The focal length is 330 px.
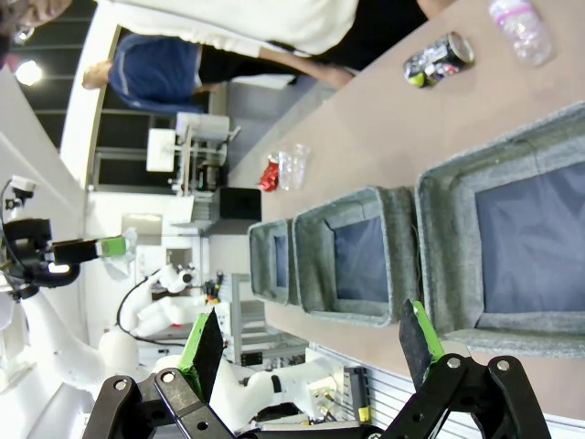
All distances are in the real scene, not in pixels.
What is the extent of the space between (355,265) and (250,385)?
19.07 inches

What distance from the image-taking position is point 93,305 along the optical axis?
4873 millimetres

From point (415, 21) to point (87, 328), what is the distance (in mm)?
5985

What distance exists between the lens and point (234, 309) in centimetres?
195.9

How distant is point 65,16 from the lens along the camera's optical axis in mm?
4707

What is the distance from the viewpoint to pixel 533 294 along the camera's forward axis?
315mm

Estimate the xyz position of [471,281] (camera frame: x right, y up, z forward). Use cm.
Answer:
(24.1, -7.2, 39.7)

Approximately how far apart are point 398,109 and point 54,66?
6.934 meters

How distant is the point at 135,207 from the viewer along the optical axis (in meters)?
5.396

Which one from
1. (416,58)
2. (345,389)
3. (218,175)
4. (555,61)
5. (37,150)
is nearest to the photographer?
(555,61)

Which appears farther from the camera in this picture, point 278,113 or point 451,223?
point 278,113

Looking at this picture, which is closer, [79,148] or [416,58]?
[416,58]

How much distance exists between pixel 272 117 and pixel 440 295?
12.038ft

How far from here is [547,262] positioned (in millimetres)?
301

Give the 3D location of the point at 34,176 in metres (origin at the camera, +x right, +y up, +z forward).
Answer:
(-2.651, 0.531, 2.711)

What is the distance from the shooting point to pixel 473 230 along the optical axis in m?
0.401

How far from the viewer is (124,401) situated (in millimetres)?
83

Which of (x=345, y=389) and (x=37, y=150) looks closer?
(x=345, y=389)

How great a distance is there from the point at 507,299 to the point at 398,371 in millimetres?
262

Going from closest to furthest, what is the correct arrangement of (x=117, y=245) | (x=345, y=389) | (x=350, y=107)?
(x=117, y=245), (x=350, y=107), (x=345, y=389)

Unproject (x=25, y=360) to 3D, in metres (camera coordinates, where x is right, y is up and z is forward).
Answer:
(-2.305, -1.161, 2.064)

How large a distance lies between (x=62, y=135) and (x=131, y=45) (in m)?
4.369

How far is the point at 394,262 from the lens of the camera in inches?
18.50
